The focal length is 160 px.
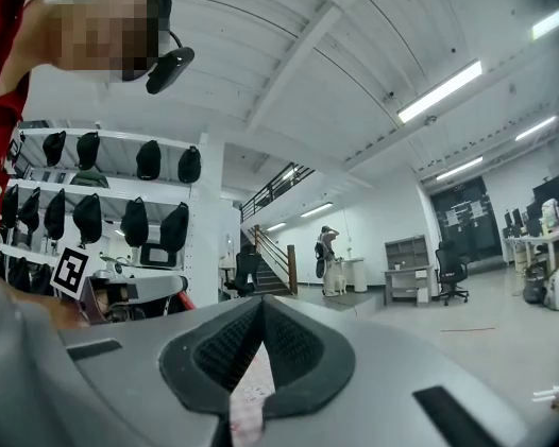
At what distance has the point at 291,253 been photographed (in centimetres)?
427.1

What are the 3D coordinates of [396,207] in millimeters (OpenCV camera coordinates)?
(2660, -335, 3251)

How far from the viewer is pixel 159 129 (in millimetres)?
1692

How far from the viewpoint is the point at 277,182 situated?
5426 mm

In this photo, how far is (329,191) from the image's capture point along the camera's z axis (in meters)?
4.41

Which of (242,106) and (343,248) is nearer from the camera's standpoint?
(242,106)

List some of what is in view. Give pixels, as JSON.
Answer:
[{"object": "staircase", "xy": [269, 262]}]

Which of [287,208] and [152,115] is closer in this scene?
[152,115]

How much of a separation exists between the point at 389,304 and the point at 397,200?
2.25 m

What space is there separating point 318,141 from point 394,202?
2316mm

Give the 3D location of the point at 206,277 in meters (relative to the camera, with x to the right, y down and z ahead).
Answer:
(-0.603, 0.462, 1.236)

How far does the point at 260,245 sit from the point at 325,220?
2.21 meters

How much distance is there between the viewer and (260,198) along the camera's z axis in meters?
6.16

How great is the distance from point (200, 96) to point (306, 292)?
457.1 centimetres

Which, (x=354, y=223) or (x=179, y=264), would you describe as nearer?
(x=179, y=264)

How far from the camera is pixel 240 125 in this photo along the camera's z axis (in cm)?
187.0

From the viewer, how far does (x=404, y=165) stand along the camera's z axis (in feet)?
10.19

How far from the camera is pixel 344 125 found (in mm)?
2133
